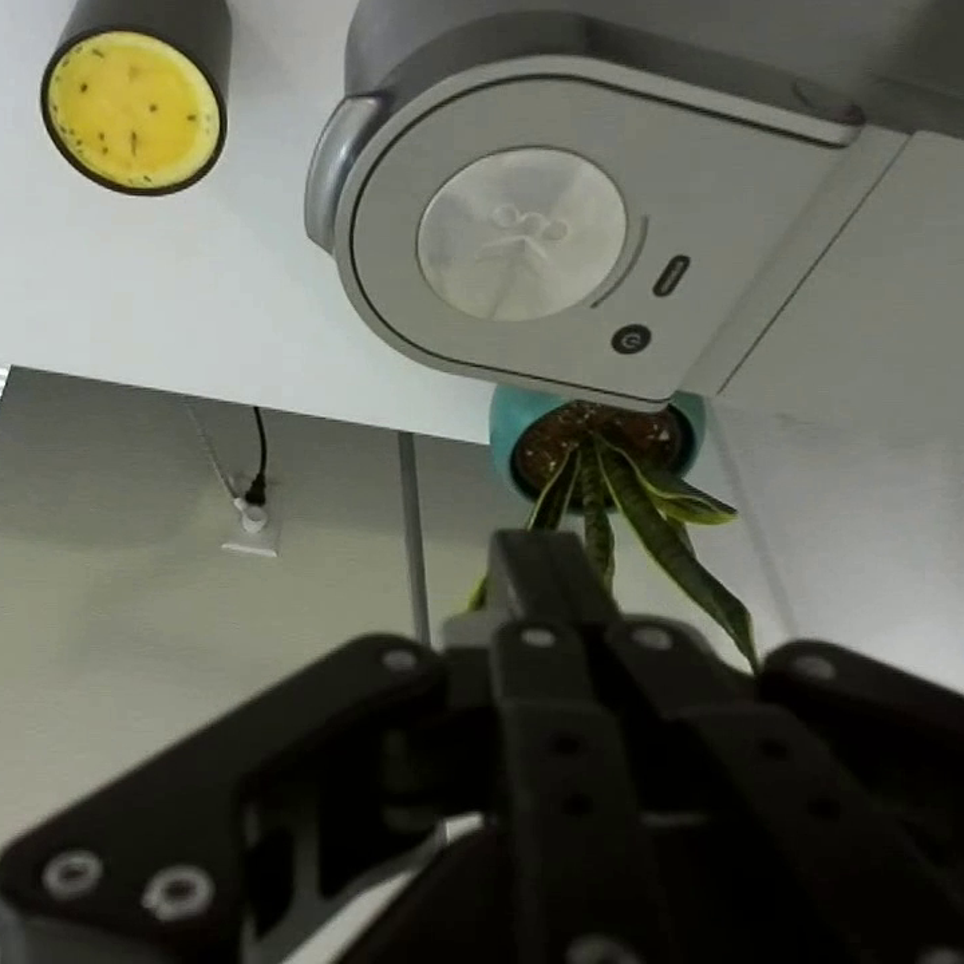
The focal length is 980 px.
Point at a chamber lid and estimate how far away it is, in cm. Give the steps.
Location: (583, 241)
Opposite edges: (417, 249), (627, 219)
Size in pixels = √((627 - 417)² + (249 - 219)²) = 212 px
Physical size ≈ 6.2 cm
Depth = focal length · physical size / size in pixels = 980 · 6.2 / 212 = 28.7 cm
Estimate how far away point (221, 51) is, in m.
0.516
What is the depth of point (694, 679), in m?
0.119
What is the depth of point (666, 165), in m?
0.279
